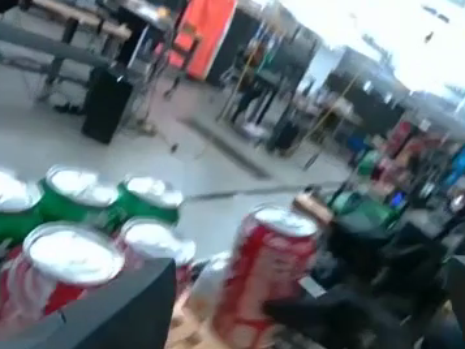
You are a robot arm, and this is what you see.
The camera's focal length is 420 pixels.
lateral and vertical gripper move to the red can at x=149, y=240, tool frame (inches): left 4.0, down 2.8
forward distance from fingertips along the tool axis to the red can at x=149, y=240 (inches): 7.0
